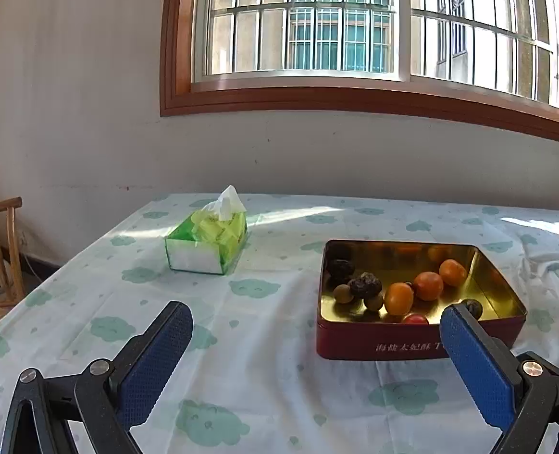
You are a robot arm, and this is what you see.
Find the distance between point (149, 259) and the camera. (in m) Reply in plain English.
The estimated depth of point (149, 259) from the camera is 0.470 m.

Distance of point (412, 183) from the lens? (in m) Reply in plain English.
The camera sees point (412, 183) at a depth of 0.793 m.

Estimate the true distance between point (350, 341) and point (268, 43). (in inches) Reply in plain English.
The distance of point (350, 341) from point (268, 43) is about 40.4 in.

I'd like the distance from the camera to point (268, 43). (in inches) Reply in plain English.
From the lens, point (268, 43) is about 36.5 in away.

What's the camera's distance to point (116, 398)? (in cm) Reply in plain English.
Point (116, 398) is at a depth of 6.2 cm.

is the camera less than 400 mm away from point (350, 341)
Yes

